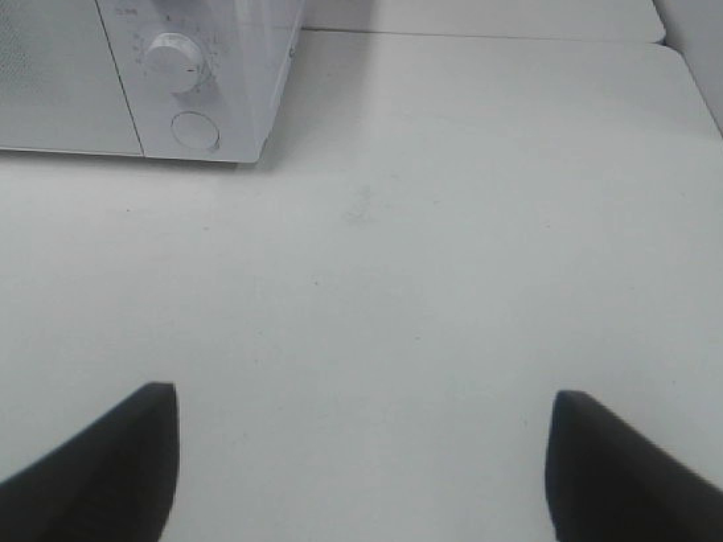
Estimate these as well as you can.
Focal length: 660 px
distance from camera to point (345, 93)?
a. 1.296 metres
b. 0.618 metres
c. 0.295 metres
b
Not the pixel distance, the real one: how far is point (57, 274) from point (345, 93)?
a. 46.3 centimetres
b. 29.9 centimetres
b
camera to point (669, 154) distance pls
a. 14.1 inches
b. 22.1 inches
b
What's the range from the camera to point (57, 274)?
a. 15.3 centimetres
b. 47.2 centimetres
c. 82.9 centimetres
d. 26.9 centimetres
b
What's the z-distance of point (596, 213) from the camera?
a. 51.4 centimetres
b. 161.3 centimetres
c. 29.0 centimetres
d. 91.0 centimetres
a
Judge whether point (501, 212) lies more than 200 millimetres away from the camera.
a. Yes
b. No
a
